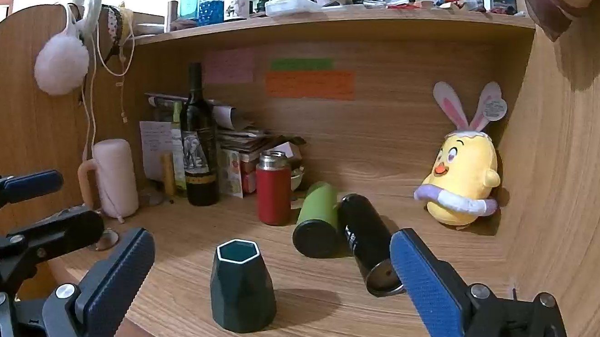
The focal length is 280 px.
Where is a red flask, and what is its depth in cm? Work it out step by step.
Location: (272, 171)
Edge pixels: (256, 188), (290, 187)
Size in pixels = √((290 − 256)² + (188 − 187)²) = 34 px
True size ≈ 5.9 cm
Distance = focal length × true size ÷ size in pixels = 280 × 5.9 ÷ 34 = 48.6 cm
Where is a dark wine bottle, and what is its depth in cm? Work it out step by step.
Location: (196, 116)
Edge pixels: (193, 63), (204, 205)
Size in pixels = √((204 − 193)² + (205 − 63)²) = 142 px
True size ≈ 30.0 cm
Distance = focal length × true size ÷ size in pixels = 280 × 30.0 ÷ 142 = 59.2 cm
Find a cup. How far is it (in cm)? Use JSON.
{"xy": [242, 288], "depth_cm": 25.3}
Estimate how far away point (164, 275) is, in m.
0.35
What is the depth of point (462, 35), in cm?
38.0
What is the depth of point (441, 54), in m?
0.48
